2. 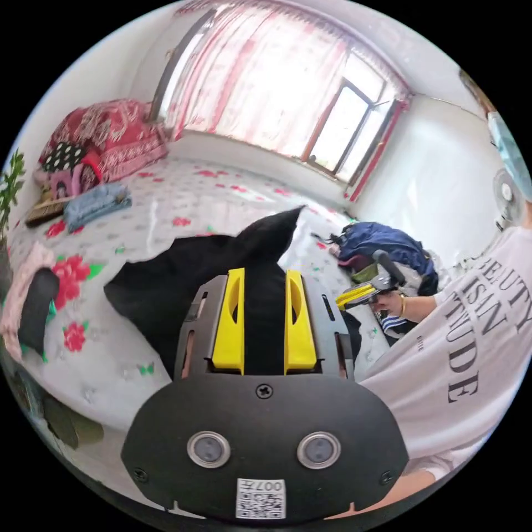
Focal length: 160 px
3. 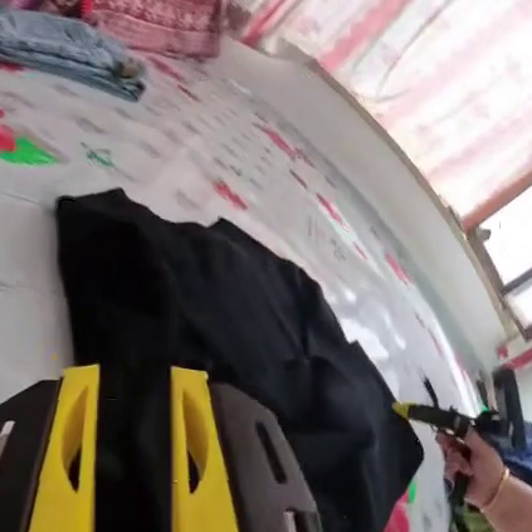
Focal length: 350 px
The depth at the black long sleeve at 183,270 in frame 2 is 38.4 centimetres.
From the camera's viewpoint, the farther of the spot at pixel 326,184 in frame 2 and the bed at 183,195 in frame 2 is the spot at pixel 326,184 in frame 2.
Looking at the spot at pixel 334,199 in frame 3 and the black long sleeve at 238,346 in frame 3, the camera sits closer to the black long sleeve at 238,346 in frame 3.
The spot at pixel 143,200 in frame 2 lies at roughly 56.4 centimetres from the camera.
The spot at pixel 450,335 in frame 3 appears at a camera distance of 201.7 centimetres.
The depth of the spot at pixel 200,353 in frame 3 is 29.9 centimetres.
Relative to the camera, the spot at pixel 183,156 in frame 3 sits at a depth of 62.5 centimetres.
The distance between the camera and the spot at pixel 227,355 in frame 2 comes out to 6.2 centimetres.
